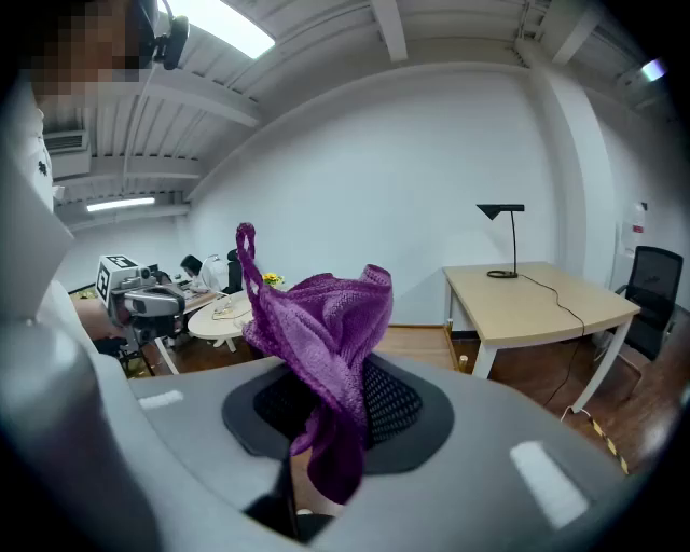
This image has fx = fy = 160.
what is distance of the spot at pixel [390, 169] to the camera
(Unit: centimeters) 121.2 cm
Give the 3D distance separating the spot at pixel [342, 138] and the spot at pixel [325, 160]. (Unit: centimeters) 26.5 cm
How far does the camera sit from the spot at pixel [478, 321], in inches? 19.2 in
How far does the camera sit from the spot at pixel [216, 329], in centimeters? 68.7 cm
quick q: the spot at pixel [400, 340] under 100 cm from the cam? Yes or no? yes
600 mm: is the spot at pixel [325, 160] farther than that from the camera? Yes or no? yes
